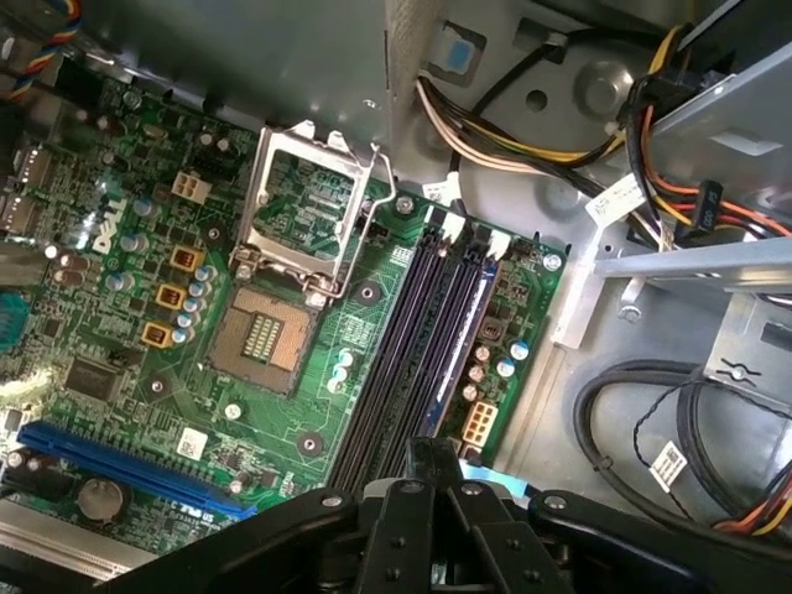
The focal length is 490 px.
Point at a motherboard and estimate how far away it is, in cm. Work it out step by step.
Position in the image: (240, 327)
Opposite edges: (31, 274), (504, 427)
Apparent size = √((504 - 31)² + (427 - 274)²) = 497 px
Real size ≈ 22.7 cm
Depth = focal length × real size / apparent size = 490 × 22.7 / 497 = 22.4 cm
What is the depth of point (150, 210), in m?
0.219
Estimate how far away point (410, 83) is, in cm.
19.0
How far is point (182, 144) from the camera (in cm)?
22.1
